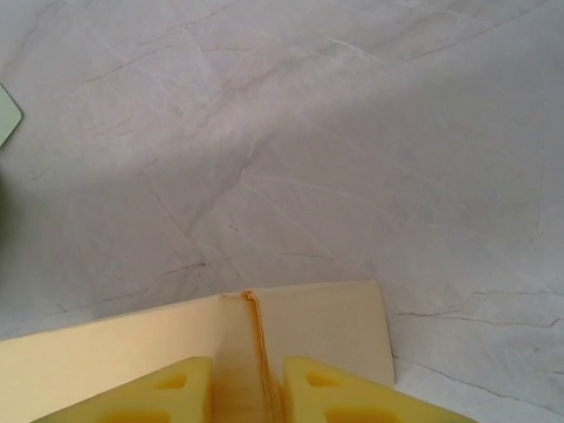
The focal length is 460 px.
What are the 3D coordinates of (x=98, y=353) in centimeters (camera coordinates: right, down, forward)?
(-4.4, 3.4, 10.6)

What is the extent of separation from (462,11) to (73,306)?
23.2 centimetres

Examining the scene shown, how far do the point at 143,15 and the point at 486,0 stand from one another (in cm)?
16.1

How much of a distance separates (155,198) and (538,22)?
0.569 feet

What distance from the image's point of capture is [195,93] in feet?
0.716

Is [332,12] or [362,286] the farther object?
[332,12]

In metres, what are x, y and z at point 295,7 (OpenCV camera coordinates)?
(0.006, -0.089, 0.200)

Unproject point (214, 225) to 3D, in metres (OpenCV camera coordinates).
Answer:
(-0.031, 0.006, 0.211)

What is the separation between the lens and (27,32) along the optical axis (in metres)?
0.269

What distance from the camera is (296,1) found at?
200 mm

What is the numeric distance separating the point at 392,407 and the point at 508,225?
0.116m

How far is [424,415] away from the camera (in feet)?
0.224

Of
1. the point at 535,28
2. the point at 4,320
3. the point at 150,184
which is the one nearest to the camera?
the point at 535,28

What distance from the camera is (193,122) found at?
0.716 feet

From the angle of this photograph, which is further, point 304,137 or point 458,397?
point 304,137

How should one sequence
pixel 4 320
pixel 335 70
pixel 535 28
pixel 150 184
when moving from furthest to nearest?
pixel 4 320 → pixel 150 184 → pixel 335 70 → pixel 535 28

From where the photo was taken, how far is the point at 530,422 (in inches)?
6.34

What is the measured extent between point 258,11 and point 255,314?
16.0cm

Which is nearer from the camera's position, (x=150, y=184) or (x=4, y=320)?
(x=150, y=184)

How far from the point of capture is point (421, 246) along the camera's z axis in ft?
0.579

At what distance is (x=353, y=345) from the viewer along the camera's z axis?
14.5 centimetres

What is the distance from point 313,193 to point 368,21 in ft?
0.238

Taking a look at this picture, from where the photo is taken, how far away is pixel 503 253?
0.545 feet
